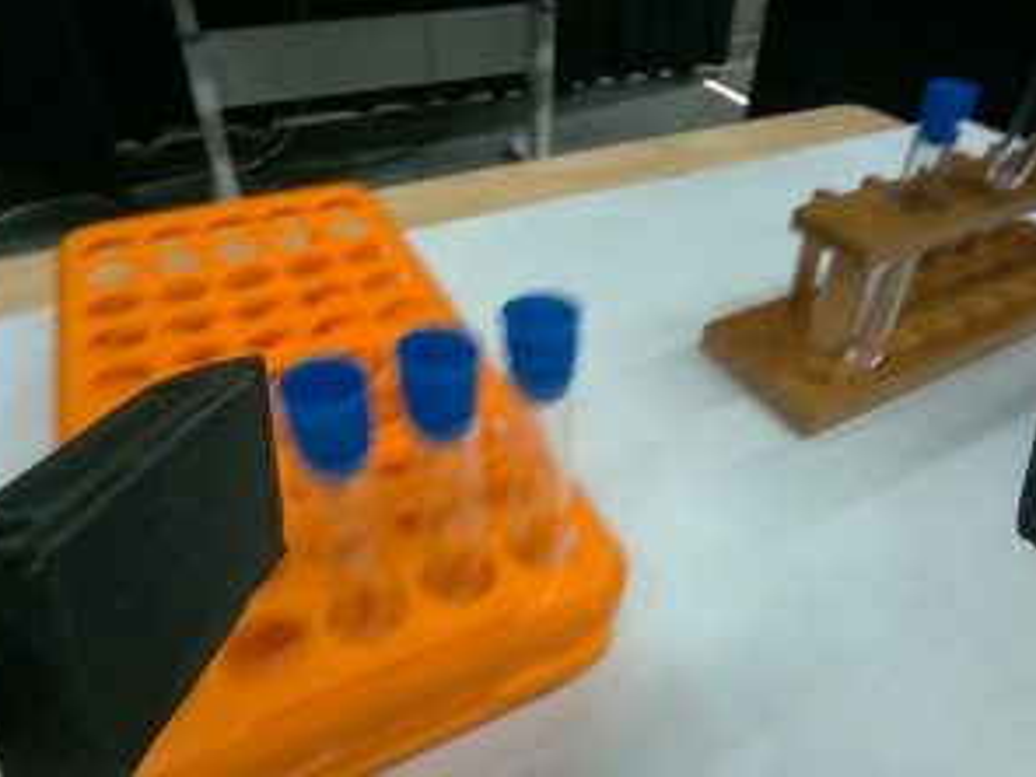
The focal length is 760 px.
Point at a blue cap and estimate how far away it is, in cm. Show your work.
Pixel: (537, 313)
Edge pixels: (540, 295), (540, 400)
Size in pixels = 400 − 295 = 105 px
Actual size ≈ 2.2 cm
Distance = focal length × actual size ÷ size in pixels = 760 × 2.2 ÷ 105 = 15.9 cm
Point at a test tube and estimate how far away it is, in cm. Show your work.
Pixel: (323, 386)
Edge pixels: (307, 504), (379, 492)
Size in pixels = √((379 − 307)² + (504 − 492)²) = 73 px
Actual size ≈ 1.4 cm
Distance = focal length × actual size ÷ size in pixels = 760 × 1.4 ÷ 73 = 14.6 cm
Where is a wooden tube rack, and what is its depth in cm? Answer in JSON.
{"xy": [1006, 278], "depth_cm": 37.9}
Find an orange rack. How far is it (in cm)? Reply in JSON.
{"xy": [281, 278], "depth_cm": 28.2}
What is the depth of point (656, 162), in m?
0.554
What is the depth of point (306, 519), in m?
0.193
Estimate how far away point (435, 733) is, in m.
0.185
